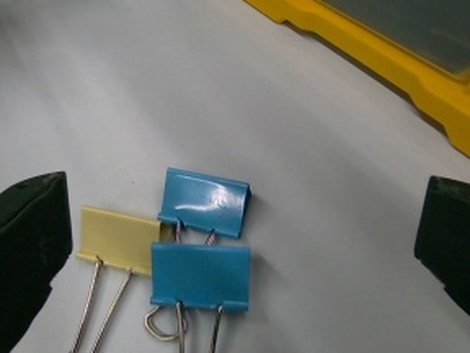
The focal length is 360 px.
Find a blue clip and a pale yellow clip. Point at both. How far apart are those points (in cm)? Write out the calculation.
Blue clip: at (204, 200), depth ≈ 17.1 cm
Pale yellow clip: at (118, 239), depth ≈ 16.7 cm
Difference across the image ≈ 4.5 cm
Depth difference = 17.1 − 16.7 = 0.4 cm
Straight-line distance = √(difference across the image² + depth difference²) = √(4.5² + 0.4²) = 4.5 cm
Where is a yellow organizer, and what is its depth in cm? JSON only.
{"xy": [433, 92], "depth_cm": 17.8}
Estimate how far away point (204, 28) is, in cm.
26.9
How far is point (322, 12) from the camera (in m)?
0.222
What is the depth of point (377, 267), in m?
0.157
